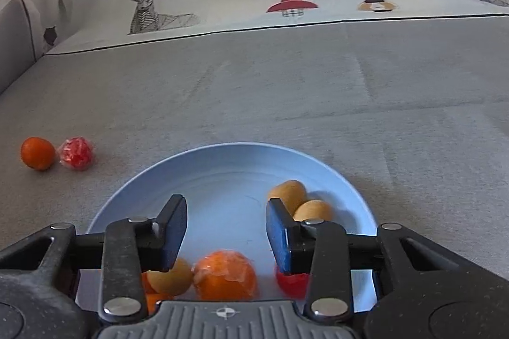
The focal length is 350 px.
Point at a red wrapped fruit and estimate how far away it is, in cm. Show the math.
Pixel: (77, 154)
Edges: (76, 136), (76, 171)
Apparent size = 171 - 136 = 35 px
Actual size ≈ 3.3 cm
Depth = focal length · actual size / apparent size = 350 · 3.3 / 35 = 33.0 cm
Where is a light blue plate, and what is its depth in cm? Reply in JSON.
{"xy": [230, 173], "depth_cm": 27.8}
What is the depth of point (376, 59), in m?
0.387
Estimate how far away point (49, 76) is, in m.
0.492
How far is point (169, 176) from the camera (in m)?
0.275
